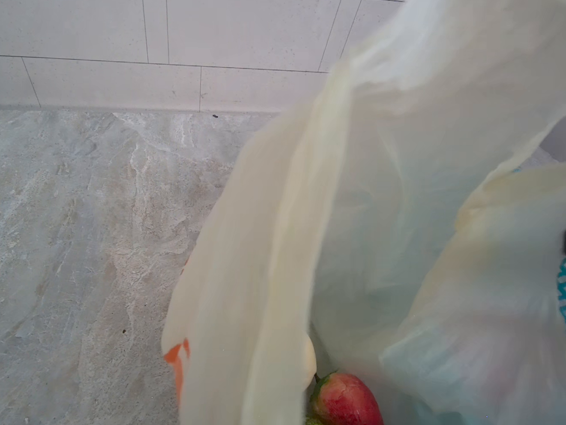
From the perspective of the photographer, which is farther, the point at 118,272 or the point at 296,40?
the point at 296,40

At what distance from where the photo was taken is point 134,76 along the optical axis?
19.60 inches

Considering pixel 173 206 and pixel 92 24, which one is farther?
pixel 92 24

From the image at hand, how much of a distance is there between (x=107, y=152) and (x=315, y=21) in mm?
416

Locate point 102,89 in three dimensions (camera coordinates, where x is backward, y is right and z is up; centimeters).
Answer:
(-49.3, -34.6, 22.1)

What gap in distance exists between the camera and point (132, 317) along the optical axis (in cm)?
27.8

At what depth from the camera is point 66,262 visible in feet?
0.948

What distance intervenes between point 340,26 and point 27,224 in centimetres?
57.5

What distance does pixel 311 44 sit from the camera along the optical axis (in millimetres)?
547

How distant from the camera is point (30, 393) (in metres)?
0.217

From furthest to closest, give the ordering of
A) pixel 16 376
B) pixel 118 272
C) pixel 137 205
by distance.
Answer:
1. pixel 137 205
2. pixel 118 272
3. pixel 16 376

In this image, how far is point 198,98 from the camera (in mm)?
556

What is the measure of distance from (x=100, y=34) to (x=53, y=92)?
0.142 metres

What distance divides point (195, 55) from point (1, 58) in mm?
331

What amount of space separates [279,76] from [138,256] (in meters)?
0.427

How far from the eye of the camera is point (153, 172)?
1.309 ft

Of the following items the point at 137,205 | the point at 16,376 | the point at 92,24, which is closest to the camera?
the point at 16,376

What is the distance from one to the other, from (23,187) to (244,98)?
0.412 m

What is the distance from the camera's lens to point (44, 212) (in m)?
0.316

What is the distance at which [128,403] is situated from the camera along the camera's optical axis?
23.7 cm

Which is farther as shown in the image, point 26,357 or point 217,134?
point 217,134

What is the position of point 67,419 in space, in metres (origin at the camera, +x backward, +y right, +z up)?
(-0.216, -0.182, -0.165)

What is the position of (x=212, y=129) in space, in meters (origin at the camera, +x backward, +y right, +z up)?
(-0.485, -0.125, 0.136)
